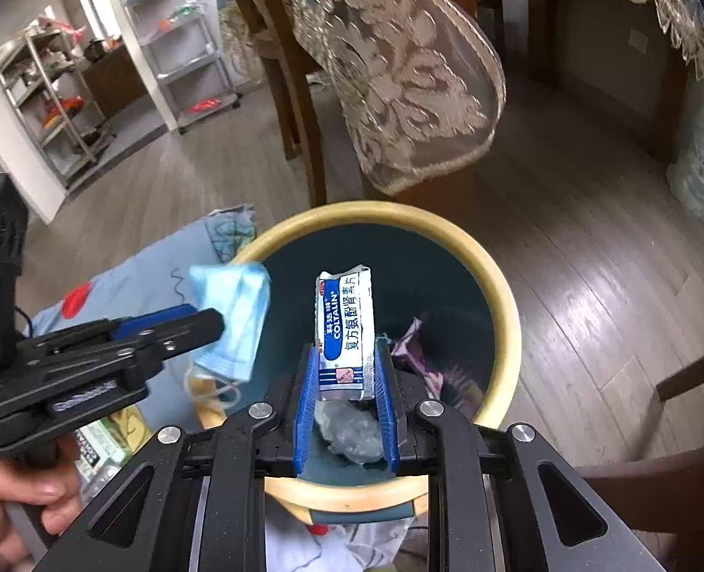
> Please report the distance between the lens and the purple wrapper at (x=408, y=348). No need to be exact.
14 inches
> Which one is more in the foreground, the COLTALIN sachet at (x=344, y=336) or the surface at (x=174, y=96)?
the COLTALIN sachet at (x=344, y=336)
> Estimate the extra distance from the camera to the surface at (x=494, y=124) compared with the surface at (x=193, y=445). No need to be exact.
4 inches
